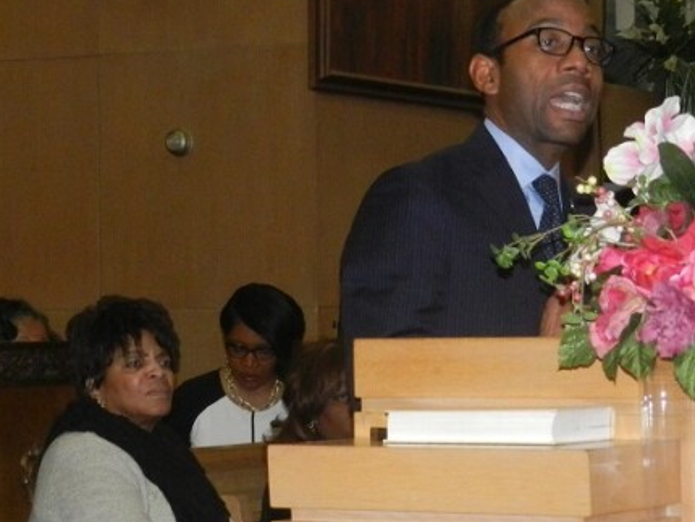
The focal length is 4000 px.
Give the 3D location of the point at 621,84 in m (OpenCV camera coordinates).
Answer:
(1.08, -0.69, 15.71)

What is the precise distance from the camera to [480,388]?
3.72 meters

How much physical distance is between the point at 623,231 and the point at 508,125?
1.45 metres

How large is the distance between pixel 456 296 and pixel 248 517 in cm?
354

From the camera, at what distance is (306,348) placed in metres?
8.21

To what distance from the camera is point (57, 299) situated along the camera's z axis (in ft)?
40.0

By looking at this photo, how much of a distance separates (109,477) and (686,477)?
10.8 ft

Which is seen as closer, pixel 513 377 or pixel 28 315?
pixel 513 377

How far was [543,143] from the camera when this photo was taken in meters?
5.08

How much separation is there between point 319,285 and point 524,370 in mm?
7898

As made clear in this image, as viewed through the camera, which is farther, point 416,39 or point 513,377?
point 416,39

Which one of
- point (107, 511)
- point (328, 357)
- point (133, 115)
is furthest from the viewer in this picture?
point (133, 115)

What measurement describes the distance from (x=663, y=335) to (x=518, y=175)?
1694 millimetres

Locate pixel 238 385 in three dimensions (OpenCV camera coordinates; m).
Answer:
(-0.28, 0.32, 10.41)

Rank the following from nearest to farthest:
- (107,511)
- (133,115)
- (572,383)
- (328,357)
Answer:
(572,383) → (107,511) → (328,357) → (133,115)

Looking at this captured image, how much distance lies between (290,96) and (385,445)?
8.19 metres

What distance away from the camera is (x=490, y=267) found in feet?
16.3

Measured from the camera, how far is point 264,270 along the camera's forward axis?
11.7m

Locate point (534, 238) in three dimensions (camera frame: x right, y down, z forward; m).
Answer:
(0.18, -0.02, 3.78)

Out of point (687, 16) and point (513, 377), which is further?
point (687, 16)

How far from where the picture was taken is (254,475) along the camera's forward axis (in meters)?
8.62

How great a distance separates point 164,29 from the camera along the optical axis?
12.0 metres

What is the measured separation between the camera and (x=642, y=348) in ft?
11.6
